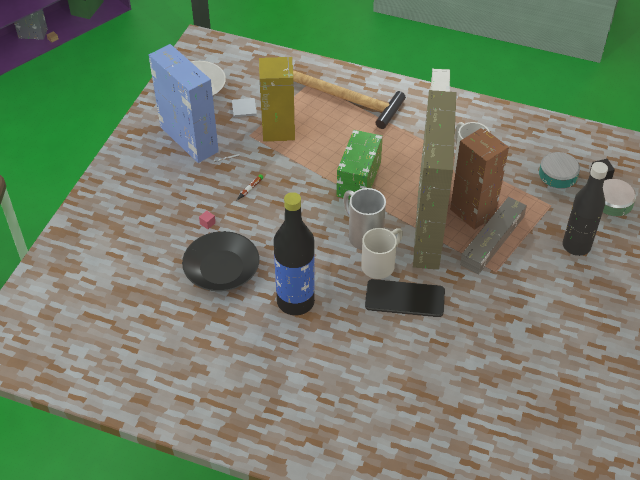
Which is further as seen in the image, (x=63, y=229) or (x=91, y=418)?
(x=63, y=229)

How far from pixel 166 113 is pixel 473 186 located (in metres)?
0.708

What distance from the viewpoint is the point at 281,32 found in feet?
13.072

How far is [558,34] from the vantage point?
12.580 feet

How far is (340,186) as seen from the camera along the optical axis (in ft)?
7.248

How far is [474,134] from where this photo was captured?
206.6 cm

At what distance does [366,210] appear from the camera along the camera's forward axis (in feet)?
7.056

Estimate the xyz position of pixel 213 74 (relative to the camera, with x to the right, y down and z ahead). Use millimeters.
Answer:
(-256, -398, 2480)

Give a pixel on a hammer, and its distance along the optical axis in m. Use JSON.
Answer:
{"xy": [355, 97], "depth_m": 2.410}

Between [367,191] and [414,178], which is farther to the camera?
[414,178]

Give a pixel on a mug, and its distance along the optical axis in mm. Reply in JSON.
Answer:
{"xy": [364, 213], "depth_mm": 2058}

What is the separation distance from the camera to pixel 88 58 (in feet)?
12.751

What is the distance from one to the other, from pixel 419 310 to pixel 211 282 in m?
0.422

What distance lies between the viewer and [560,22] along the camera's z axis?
3.793 meters

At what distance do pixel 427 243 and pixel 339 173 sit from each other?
0.860 feet

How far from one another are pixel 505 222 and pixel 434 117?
1.011 feet

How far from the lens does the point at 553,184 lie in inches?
88.35

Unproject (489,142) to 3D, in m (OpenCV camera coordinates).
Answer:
(0.337, -0.194, 2.051)

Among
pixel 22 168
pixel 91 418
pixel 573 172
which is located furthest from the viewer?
pixel 22 168
